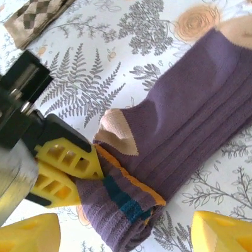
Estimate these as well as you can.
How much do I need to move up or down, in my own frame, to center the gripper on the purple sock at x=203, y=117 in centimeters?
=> up: 0.2 centimetres
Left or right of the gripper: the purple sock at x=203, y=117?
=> right
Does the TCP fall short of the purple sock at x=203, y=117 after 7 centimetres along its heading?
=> yes
